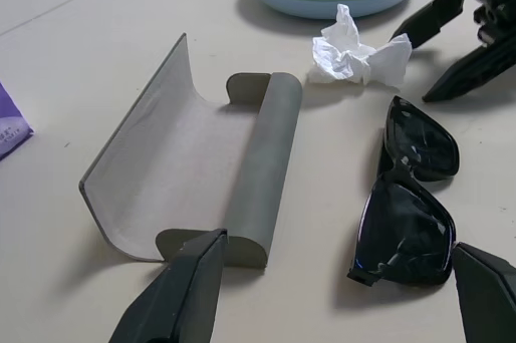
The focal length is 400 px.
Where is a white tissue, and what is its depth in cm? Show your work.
Position in the image: (341, 59)
Endpoints: (313, 41), (409, 55)
Span in pixels = sqrt((409 - 313)^2 + (55 - 41)^2) = 97 px
True span ≈ 7.6 cm
Distance = focal length * true span / span in pixels = 400 * 7.6 / 97 = 31.3 cm
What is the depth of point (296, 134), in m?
0.286
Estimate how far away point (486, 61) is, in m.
0.285
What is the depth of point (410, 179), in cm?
22.5
